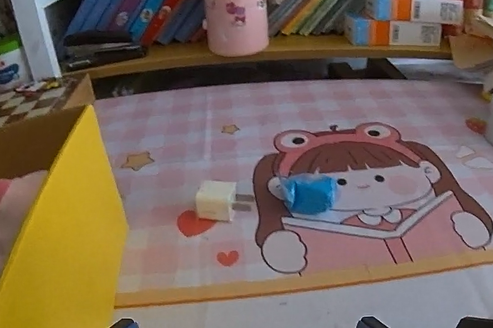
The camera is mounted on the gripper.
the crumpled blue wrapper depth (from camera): 13.0 inches
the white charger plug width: 1.3 inches
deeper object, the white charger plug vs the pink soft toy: the white charger plug
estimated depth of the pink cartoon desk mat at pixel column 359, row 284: 11.2 inches
